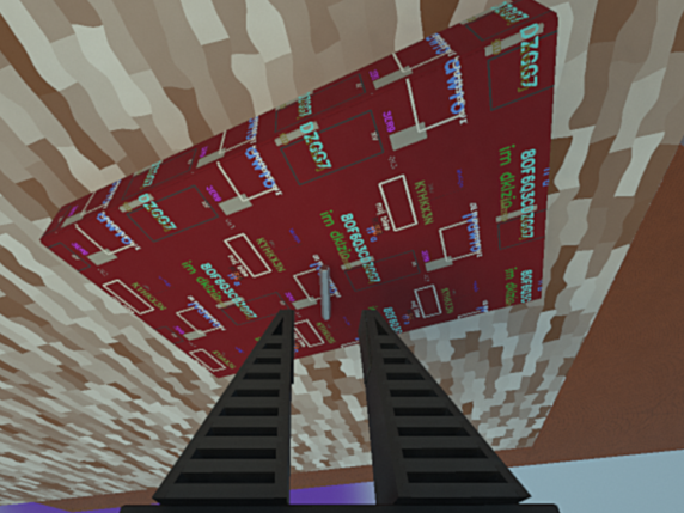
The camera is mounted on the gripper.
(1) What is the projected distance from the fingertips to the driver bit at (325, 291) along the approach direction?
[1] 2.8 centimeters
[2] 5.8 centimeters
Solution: [2]
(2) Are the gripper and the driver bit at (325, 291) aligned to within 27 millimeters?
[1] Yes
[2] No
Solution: [2]
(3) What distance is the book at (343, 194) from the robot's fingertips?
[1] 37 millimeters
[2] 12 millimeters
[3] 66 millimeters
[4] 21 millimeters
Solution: [3]
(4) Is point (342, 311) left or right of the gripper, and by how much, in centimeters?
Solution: 1.6 centimeters right
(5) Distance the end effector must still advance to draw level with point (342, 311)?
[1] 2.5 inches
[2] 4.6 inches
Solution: [1]
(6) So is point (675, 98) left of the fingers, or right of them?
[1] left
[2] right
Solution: [2]
